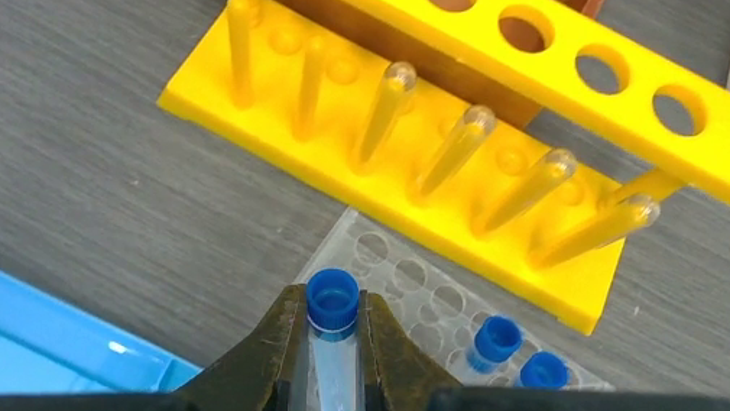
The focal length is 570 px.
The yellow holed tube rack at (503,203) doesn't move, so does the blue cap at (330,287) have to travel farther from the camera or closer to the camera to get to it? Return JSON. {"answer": "farther"}
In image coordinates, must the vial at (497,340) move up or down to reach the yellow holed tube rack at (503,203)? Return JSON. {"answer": "up"}
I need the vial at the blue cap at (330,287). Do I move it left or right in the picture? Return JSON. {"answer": "left"}
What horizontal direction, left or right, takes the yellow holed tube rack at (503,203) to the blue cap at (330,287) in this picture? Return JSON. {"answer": "left"}
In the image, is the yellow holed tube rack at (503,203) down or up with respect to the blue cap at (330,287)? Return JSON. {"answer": "up"}
